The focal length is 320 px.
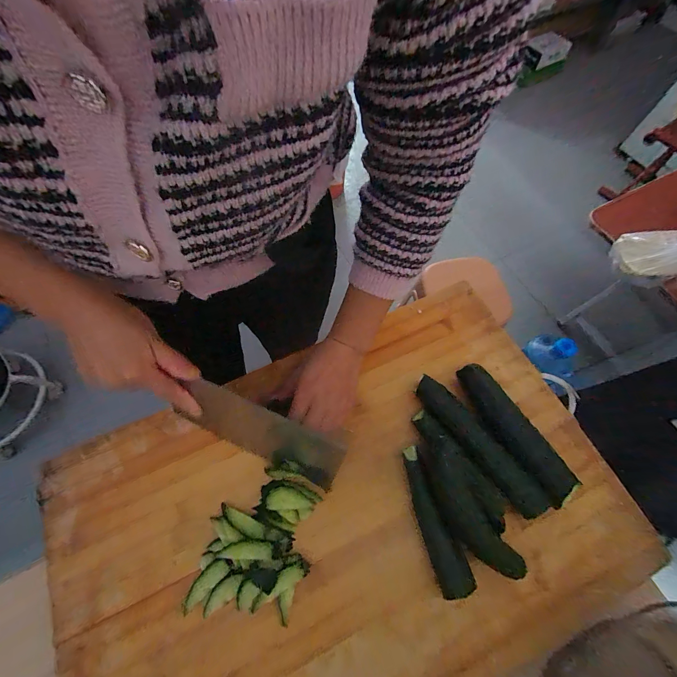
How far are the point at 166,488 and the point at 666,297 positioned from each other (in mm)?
1144

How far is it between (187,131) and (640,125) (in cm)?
216.3

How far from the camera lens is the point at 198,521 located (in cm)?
33.4

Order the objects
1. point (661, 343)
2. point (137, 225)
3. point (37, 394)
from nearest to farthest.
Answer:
point (137, 225) → point (661, 343) → point (37, 394)

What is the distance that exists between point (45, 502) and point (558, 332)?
1.493 m

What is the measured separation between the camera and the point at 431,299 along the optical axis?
431mm

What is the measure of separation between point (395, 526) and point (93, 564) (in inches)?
11.95

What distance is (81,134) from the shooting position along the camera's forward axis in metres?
0.152

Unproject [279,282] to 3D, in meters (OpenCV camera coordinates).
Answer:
(-0.084, -0.080, 0.458)

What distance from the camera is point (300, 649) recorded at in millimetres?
292

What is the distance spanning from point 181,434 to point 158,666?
0.659 ft

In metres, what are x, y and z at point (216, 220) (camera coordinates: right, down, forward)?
(-0.073, -0.071, 0.193)

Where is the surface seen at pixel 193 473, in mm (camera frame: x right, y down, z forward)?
(-159, 149, 355)

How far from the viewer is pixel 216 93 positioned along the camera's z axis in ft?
0.435

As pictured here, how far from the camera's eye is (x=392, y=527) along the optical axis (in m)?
0.340

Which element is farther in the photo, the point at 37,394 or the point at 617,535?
the point at 37,394

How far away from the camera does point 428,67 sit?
0.615 ft

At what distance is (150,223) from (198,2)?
0.111 meters

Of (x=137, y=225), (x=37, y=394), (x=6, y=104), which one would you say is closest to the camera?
(x=6, y=104)

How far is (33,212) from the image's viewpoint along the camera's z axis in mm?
172

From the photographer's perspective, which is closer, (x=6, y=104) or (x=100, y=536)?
(x=6, y=104)

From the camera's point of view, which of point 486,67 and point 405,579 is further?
point 405,579

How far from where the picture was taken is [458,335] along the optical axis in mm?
423
